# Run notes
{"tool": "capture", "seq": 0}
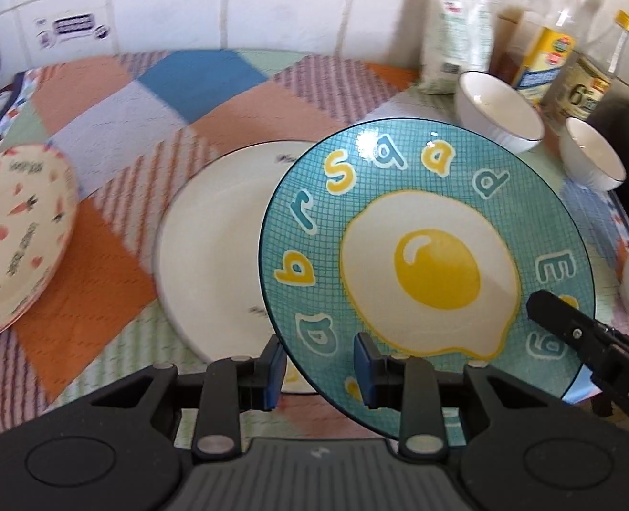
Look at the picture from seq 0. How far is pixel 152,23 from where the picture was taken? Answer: About 34.9 centimeters.
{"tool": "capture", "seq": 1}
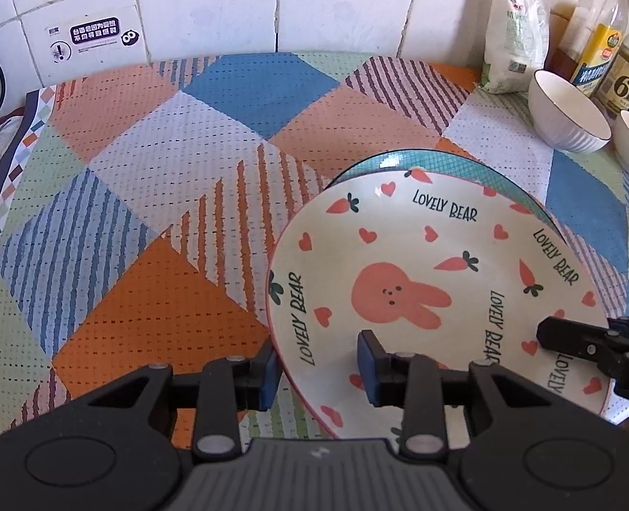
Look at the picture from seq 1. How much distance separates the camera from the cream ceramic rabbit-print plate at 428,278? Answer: About 19.6 centimeters.
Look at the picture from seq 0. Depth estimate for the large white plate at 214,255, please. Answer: About 24.3 centimeters.
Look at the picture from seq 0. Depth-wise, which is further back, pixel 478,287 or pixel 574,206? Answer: Pixel 574,206.
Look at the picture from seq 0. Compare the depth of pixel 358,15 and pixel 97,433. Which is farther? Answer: Pixel 358,15.
